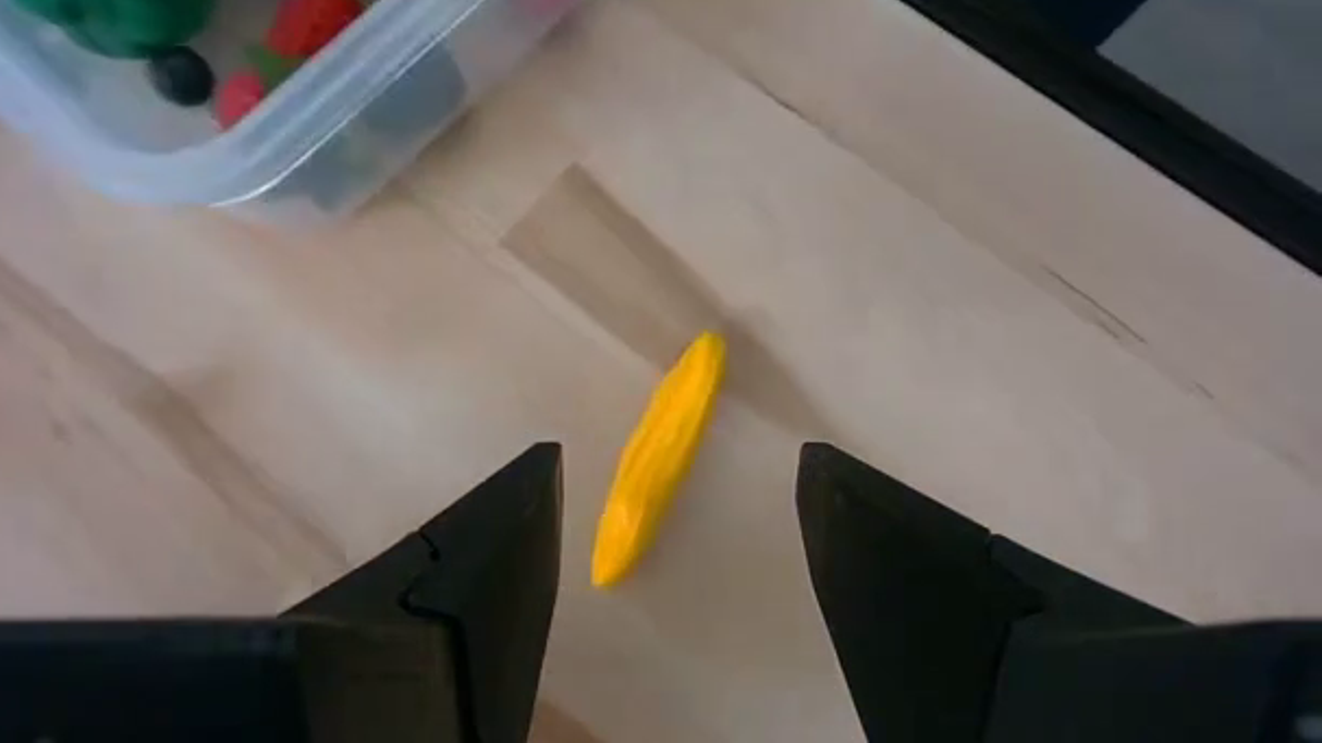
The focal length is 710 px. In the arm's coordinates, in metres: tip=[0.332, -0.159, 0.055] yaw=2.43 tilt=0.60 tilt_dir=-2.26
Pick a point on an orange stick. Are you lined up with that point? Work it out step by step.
Orange stick: pixel (658, 458)
Going straight down, the gripper lands at: (676, 501)
Error right in the image ≈ -0.005 m
Error up in the image ≈ 0.010 m
Image right, in the arm's axes = (cos(yaw), sin(yaw)) = (cos(2.43), sin(2.43)) = (-0.757, 0.653)
Image up, in the arm's axes = (-sin(yaw), cos(yaw)) = (-0.653, -0.757)
Move = error right × image right + error up × image up = -0.005 × (-0.757, 0.653) + 0.010 × (-0.653, -0.757) = (-0.003, -0.011) m
Target = tip + move = (0.332, -0.159) + (-0.003, -0.011) = (0.329, -0.170) m
Distance to move = √((-0.003)² + (-0.011)²) = 0.011 m
Lined up (within 0.02 m)? 0.011 < 0.02, so yes
